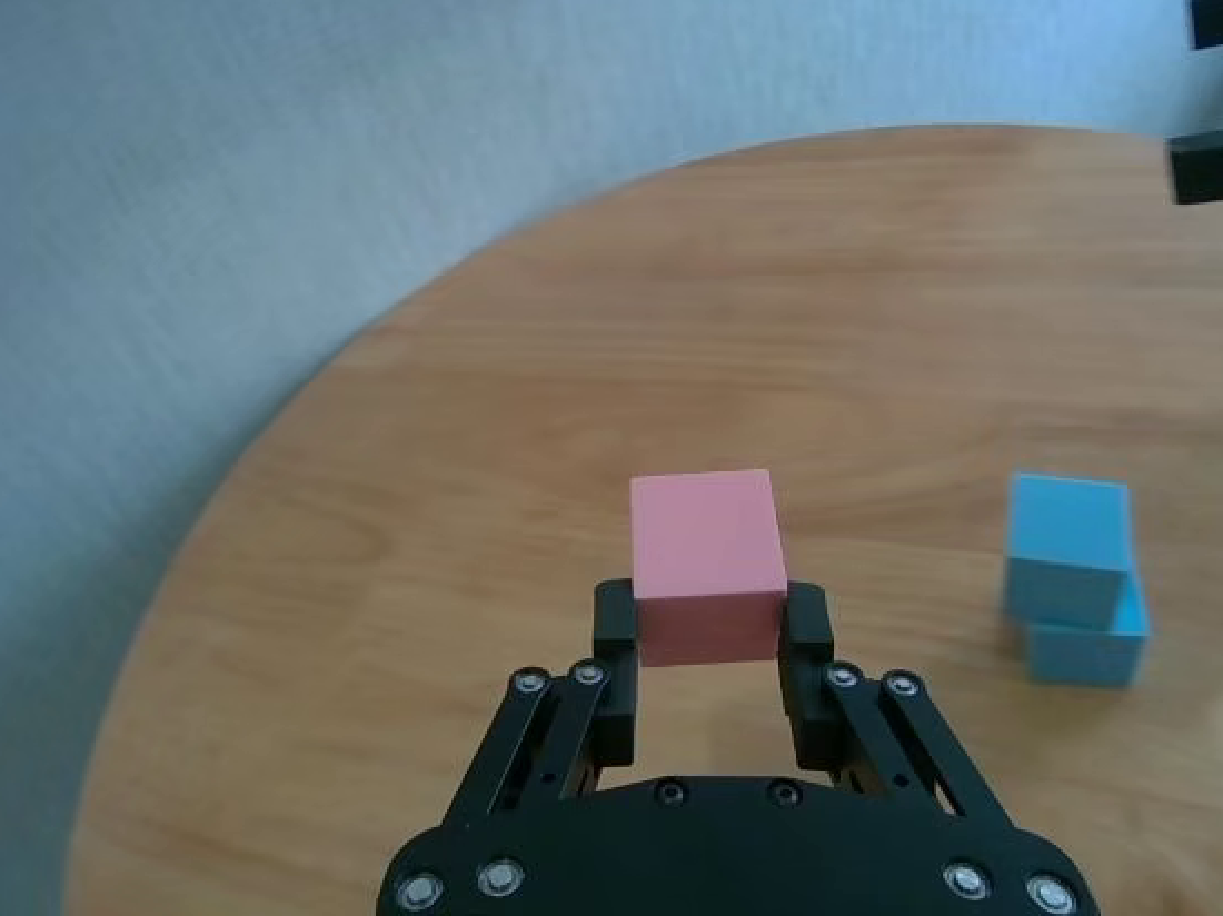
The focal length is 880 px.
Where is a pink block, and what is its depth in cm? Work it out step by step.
Position in the image: (712, 581)
Opposite edges: (703, 475), (715, 661)
Span in the image = sqrt((715 - 703)^2 + (661 - 475)^2) = 186 px
Physical span ≈ 3.9 cm
Depth = focal length * physical span / span in the image = 880 * 3.9 / 186 = 18.5 cm
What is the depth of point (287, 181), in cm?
43.5
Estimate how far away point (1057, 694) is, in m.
0.264
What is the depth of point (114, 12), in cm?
35.9
